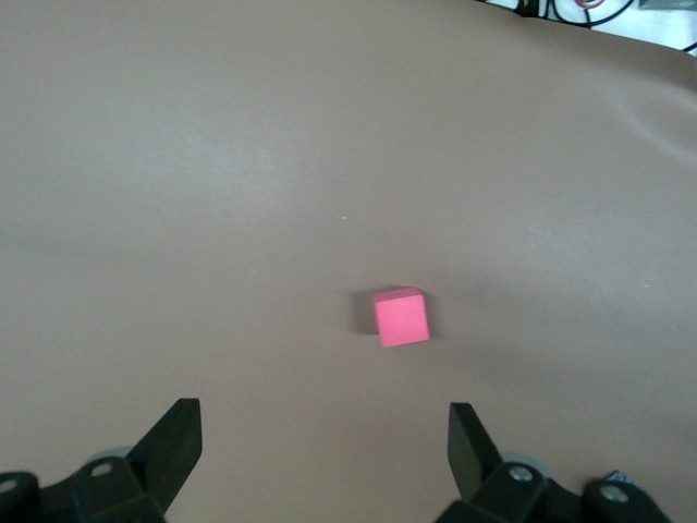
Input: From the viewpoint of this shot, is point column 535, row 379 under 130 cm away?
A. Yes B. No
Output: A.
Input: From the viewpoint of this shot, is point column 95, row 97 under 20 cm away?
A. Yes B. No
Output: B.
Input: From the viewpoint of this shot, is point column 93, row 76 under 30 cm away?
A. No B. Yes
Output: A.
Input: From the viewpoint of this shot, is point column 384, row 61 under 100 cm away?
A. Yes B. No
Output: A.
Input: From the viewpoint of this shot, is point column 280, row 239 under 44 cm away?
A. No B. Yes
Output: A.
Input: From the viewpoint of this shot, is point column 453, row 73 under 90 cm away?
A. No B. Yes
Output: B.
